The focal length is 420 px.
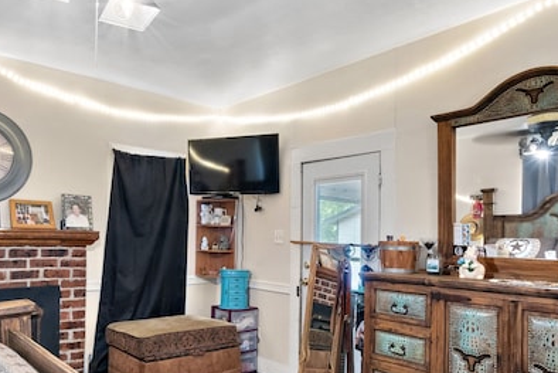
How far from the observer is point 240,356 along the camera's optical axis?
3490mm

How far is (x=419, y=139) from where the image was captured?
299cm

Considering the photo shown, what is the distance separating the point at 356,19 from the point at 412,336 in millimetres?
1963

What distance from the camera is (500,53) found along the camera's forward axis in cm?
272

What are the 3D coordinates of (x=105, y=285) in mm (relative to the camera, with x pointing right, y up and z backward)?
(-1511, -860, -3424)

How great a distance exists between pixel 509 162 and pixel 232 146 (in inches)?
87.6

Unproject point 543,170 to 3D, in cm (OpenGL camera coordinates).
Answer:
(140, 7, -243)

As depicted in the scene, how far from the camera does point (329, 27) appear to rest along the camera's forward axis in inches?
115

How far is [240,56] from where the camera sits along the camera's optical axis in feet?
10.9

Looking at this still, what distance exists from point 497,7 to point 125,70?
2.69 meters

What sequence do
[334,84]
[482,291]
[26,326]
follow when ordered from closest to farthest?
[26,326], [482,291], [334,84]

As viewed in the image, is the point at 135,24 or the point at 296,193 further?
the point at 296,193

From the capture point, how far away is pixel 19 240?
9.48ft

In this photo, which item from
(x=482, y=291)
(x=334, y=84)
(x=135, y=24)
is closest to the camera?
(x=482, y=291)

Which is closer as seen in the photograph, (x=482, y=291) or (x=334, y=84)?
(x=482, y=291)

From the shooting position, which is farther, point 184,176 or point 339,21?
point 184,176

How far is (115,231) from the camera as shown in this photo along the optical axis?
3.52 meters

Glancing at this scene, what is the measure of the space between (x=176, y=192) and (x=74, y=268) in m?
1.19

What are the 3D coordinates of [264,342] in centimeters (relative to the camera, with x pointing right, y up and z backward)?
(-15, -145, -376)

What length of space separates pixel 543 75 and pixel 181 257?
3028 millimetres

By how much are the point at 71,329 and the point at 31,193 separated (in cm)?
113

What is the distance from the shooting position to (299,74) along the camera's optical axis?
373 cm

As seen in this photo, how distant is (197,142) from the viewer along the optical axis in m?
4.03
